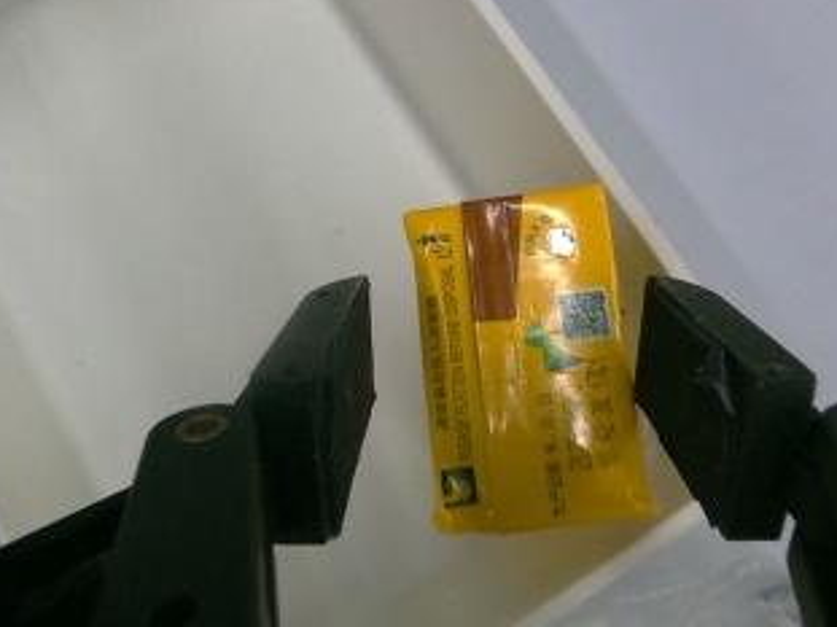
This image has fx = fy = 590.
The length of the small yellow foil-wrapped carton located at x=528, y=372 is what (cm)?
Estimated 6.5 centimetres.

